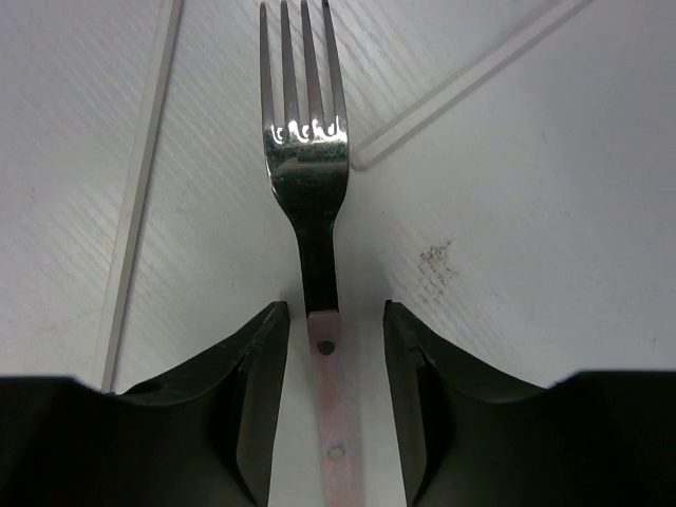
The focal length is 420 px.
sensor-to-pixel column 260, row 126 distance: 13.3 cm
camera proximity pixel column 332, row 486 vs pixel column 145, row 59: pixel column 145, row 59
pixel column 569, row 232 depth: 14.8 cm
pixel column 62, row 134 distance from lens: 13.0 cm
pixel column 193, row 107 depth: 13.1 cm
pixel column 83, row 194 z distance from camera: 13.6 cm
